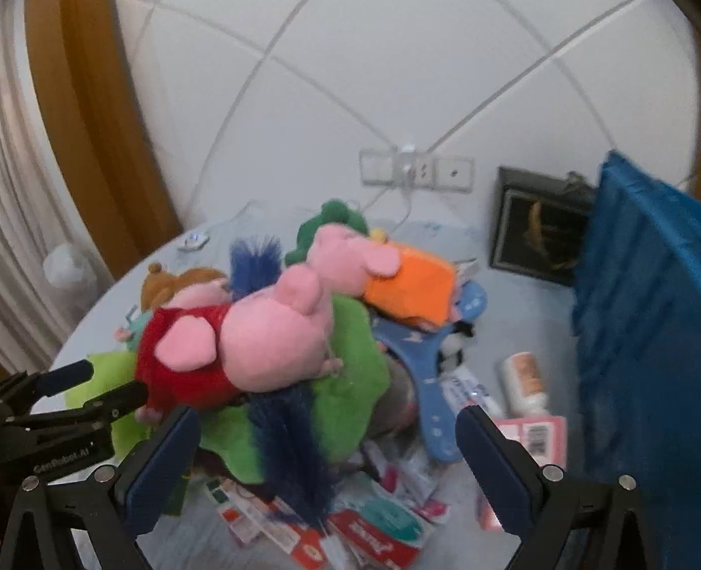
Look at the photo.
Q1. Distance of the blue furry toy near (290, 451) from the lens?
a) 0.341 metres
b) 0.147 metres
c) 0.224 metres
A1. c

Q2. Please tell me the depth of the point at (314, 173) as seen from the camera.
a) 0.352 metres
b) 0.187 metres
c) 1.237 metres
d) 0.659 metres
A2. d

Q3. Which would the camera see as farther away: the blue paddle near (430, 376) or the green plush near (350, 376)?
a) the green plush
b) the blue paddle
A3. b

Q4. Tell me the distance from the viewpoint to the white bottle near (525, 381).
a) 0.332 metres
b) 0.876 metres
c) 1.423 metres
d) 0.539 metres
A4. a

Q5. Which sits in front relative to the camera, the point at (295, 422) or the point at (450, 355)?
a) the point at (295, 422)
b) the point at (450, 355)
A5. a

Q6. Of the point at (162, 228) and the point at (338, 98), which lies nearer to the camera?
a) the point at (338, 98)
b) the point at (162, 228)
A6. a

